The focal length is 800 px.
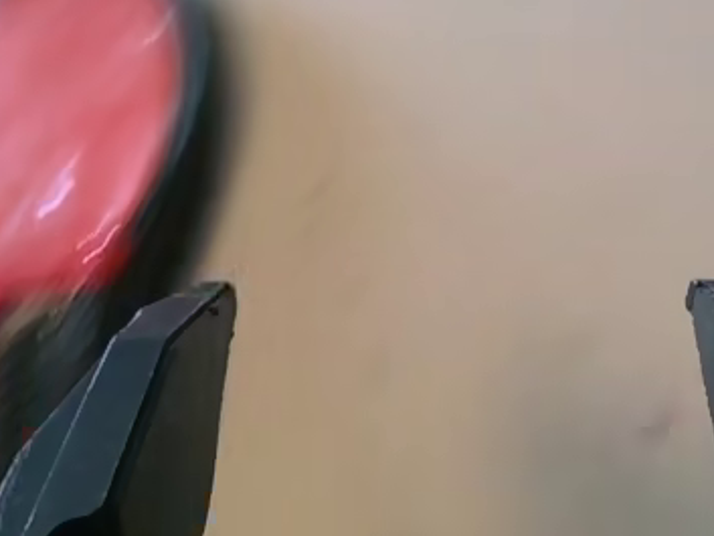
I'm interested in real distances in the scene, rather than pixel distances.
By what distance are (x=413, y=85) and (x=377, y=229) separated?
0.171 ft

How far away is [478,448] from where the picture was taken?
0.205 meters

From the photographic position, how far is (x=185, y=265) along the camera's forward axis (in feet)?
0.838

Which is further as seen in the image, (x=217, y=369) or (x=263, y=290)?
(x=263, y=290)

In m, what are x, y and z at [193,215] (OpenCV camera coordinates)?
(-0.053, -0.017, 0.262)

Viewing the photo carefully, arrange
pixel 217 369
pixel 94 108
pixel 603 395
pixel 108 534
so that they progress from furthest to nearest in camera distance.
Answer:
pixel 94 108, pixel 603 395, pixel 217 369, pixel 108 534

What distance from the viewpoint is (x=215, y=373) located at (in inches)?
4.41

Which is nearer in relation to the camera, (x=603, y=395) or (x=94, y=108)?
(x=603, y=395)

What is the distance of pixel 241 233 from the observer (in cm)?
25.4

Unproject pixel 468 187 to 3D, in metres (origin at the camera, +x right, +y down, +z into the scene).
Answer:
(0.033, -0.024, 0.237)

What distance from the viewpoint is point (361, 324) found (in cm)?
23.0

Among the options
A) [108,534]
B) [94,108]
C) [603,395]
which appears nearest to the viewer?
[108,534]

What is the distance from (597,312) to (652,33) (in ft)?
0.305

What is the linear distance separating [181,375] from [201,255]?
0.161 meters

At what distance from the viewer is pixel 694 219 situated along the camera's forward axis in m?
0.211

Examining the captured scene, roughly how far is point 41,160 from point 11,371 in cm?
7.8

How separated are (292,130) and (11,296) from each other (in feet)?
0.340

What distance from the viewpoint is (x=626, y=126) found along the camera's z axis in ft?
0.753

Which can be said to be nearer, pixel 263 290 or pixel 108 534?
pixel 108 534

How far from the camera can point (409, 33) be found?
268mm

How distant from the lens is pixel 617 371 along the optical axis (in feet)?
0.662

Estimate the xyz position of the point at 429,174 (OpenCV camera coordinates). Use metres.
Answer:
(0.022, -0.028, 0.243)

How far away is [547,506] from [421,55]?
0.148m
